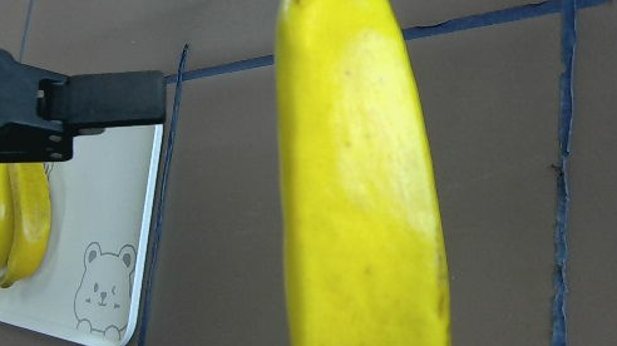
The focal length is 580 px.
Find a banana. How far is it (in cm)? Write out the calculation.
Location: (366, 286)
Endpoints: (283, 212), (438, 203)
Size in pixels = √((438 − 283)² + (212 − 203)²) = 155 px
Physical size ≈ 3.2 cm
Depth = focal length × physical size / size in pixels = 580 × 3.2 / 155 = 12.0 cm
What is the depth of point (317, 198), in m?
0.115
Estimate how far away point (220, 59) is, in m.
0.597
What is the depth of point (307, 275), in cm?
11.3
